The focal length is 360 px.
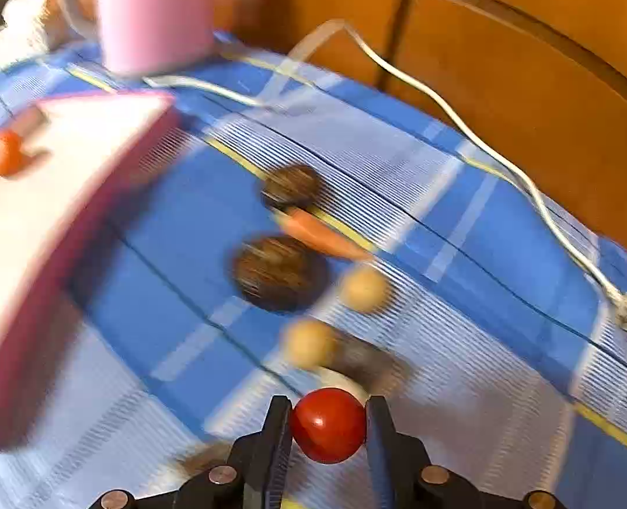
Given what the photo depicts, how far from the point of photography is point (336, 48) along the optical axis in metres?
0.41

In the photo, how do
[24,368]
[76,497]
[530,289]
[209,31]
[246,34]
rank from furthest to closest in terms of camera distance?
[246,34] → [209,31] → [530,289] → [24,368] → [76,497]

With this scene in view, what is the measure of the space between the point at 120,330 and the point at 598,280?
36.3 centimetres

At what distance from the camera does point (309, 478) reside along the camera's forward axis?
0.462ft

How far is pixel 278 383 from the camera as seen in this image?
6.70 inches

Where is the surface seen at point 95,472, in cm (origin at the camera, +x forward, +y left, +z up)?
(12.2, 10.5, -9.7)

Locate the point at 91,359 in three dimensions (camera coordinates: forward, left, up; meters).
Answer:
(0.159, 0.119, -0.051)

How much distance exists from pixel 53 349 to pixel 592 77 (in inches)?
19.14

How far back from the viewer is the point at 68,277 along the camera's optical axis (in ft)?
0.61

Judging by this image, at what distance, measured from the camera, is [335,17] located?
38.3cm

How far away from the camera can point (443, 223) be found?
26.2 centimetres

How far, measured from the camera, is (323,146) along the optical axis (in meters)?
0.30

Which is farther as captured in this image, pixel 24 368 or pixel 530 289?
pixel 530 289

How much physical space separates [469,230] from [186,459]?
0.24 metres

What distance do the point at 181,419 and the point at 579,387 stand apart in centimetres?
25.4

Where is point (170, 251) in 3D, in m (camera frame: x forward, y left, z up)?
(0.211, 0.089, 0.004)

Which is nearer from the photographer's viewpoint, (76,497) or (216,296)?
(76,497)

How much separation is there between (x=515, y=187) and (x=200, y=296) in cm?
27.9

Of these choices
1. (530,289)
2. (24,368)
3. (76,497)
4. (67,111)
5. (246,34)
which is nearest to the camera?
(76,497)

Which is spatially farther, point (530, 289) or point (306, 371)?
point (530, 289)

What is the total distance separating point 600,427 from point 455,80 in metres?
0.36

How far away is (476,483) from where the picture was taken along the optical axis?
145 mm

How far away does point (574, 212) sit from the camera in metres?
0.33
